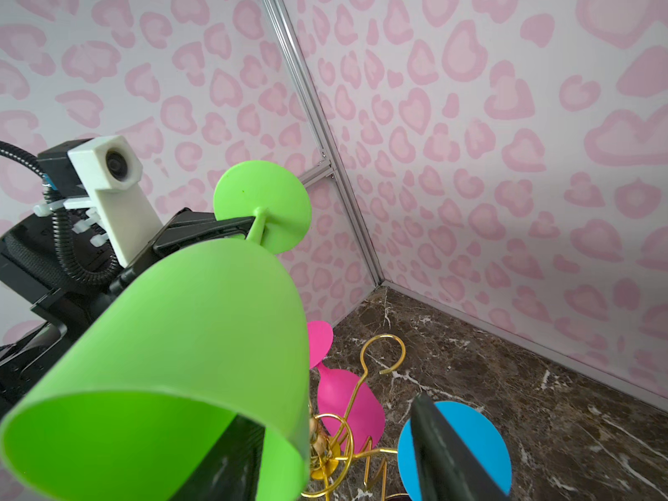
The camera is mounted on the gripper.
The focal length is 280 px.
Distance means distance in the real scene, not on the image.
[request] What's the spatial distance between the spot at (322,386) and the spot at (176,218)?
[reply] 262mm
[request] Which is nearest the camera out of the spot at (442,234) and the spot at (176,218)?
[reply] the spot at (176,218)
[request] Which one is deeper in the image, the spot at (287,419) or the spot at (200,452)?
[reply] the spot at (200,452)
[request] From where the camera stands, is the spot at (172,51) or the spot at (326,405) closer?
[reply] the spot at (326,405)
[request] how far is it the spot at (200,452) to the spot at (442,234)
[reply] 607mm
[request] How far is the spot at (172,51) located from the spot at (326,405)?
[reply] 690mm
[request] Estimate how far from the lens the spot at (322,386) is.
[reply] 369mm
